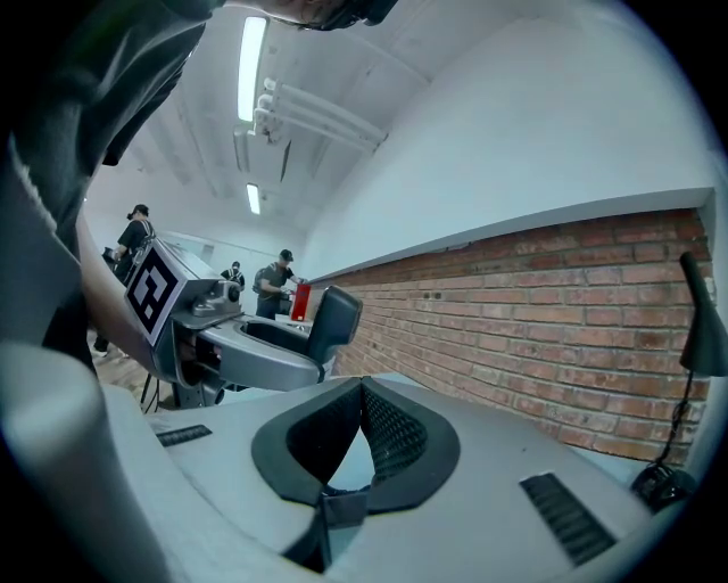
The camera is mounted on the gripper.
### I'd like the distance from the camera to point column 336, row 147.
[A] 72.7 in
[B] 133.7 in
A

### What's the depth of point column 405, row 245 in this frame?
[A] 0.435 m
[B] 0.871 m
B

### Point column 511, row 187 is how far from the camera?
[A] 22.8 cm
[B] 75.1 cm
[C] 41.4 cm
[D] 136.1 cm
C

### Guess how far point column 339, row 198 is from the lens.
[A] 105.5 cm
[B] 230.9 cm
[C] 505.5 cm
B

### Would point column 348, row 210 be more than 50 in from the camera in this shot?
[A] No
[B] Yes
B

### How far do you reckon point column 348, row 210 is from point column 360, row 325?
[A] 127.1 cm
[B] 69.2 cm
A

